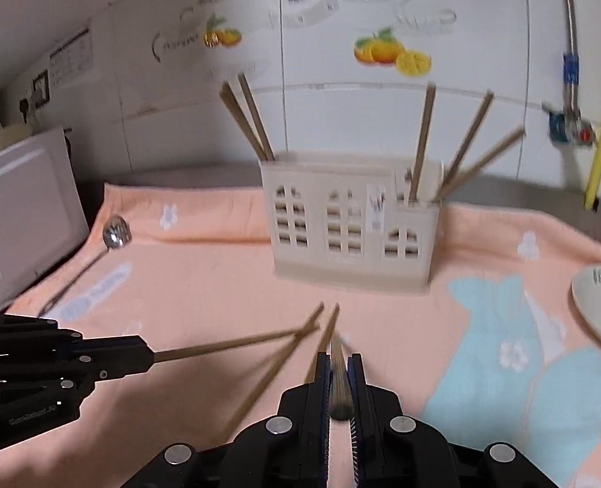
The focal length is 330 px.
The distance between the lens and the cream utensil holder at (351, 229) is 334 millimeters.
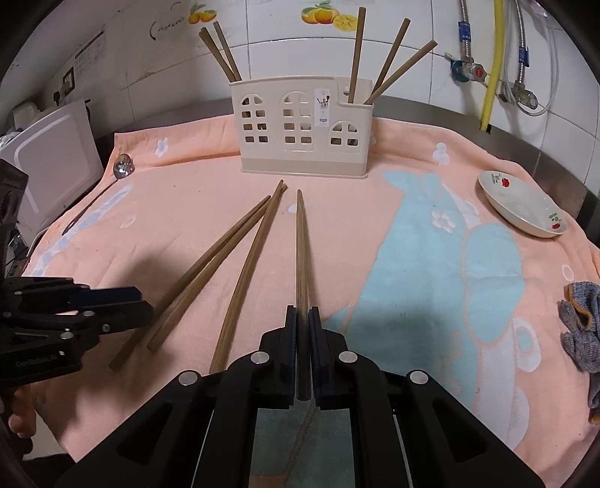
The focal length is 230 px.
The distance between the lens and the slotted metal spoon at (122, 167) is 392 millimeters.
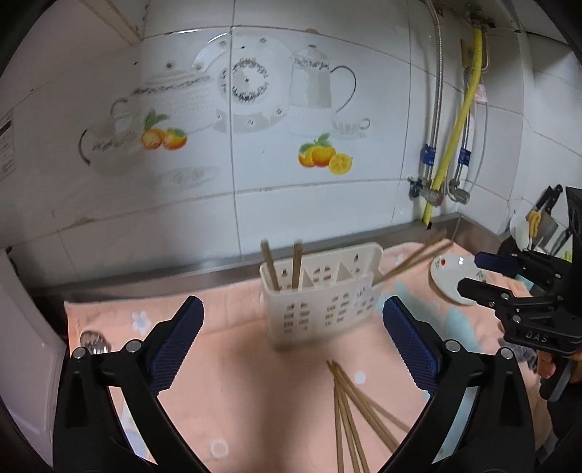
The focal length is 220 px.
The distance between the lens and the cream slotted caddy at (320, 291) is 271 millimeters.
